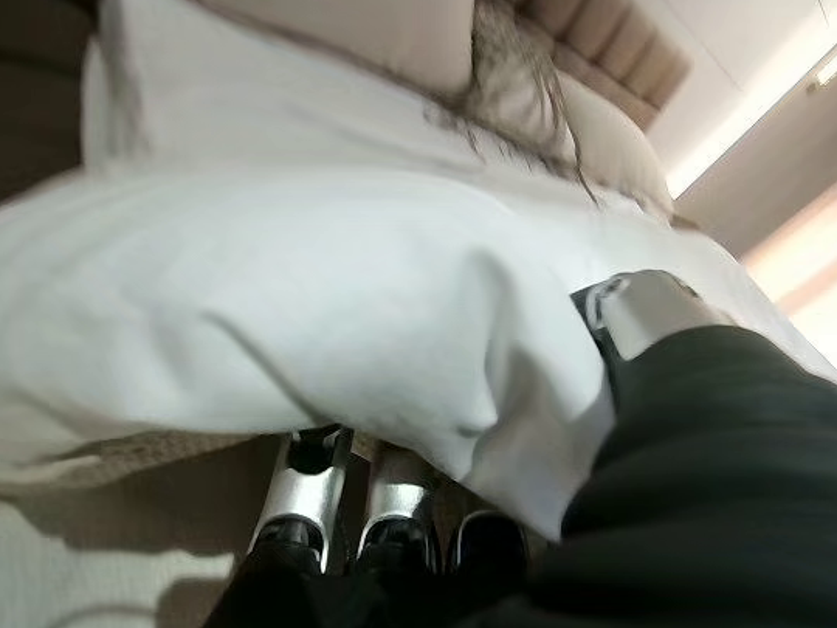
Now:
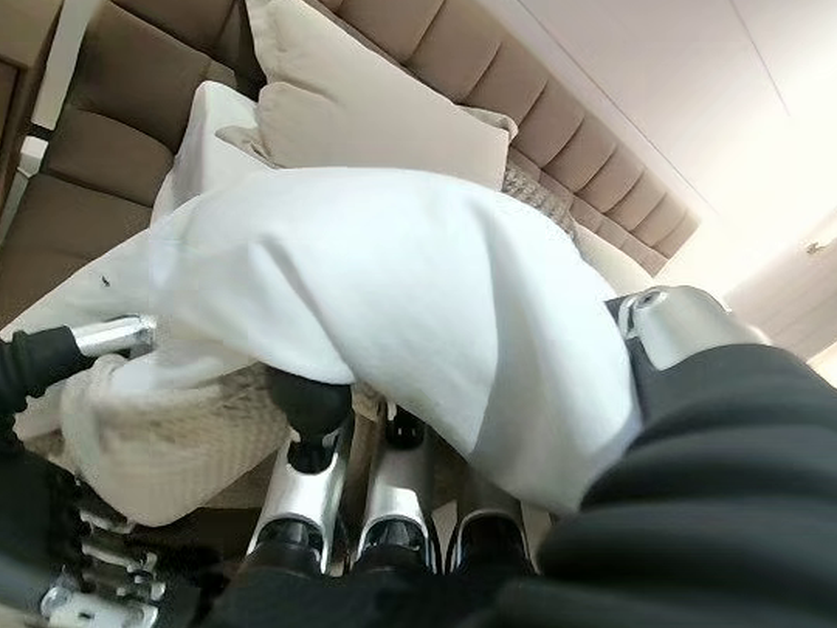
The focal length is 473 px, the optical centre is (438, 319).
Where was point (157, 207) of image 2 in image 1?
[88, 75]
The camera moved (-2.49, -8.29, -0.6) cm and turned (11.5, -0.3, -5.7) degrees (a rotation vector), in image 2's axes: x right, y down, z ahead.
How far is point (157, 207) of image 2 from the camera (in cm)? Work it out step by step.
Same point in image 1: (88, 75)
Lens distortion: small
With the camera's turn undone = (88, 75) rotated by (-11.5, 0.3, 5.7) degrees = (140, 156)
Disparity in y = 156 - 207 = -51 px
Pixels from centre = 156 - 319 = -163 px
Depth = (focal length * move down - pixels from centre * move ahead) / disparity = (473 * (-8.29) - (-163) * (-0.6)) / (-51) = (-3921.17 - 97.8) / (-51) = -4018.97 / (-51) = 78.8 cm
